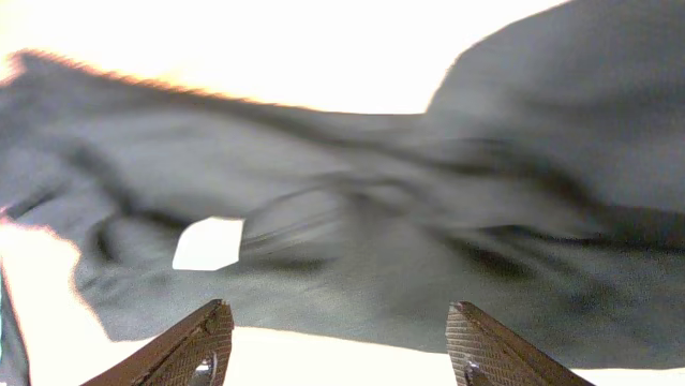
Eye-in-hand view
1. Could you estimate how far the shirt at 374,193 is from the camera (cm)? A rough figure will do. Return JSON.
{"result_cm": 19}
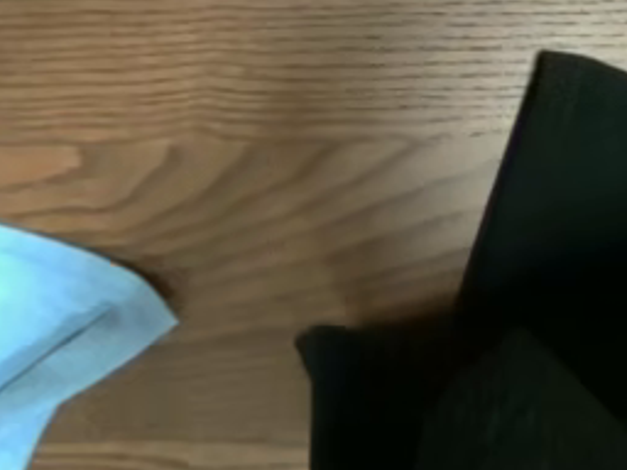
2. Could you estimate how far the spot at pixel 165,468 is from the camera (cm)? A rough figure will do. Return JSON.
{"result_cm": 35}
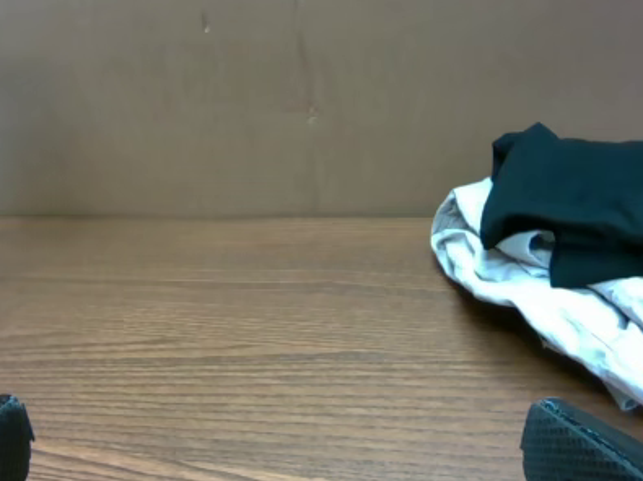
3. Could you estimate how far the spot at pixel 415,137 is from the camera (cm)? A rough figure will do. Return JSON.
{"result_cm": 59}
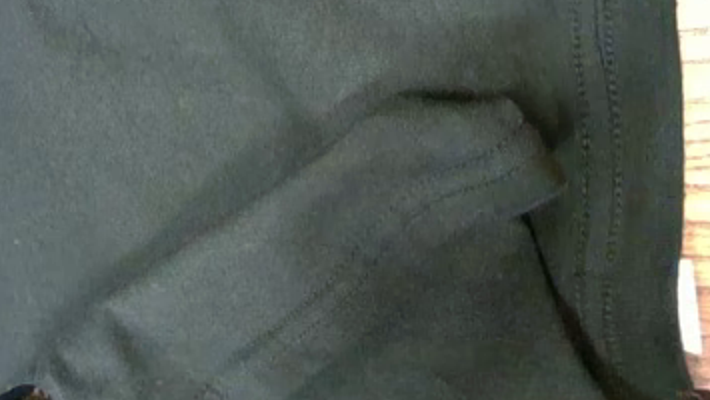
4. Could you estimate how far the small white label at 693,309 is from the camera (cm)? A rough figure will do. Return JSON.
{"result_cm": 18}
